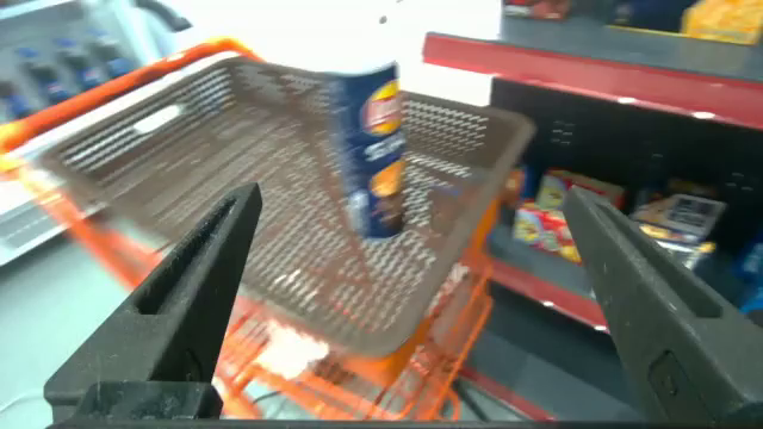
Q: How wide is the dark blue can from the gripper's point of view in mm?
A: 57
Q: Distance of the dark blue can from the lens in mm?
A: 315
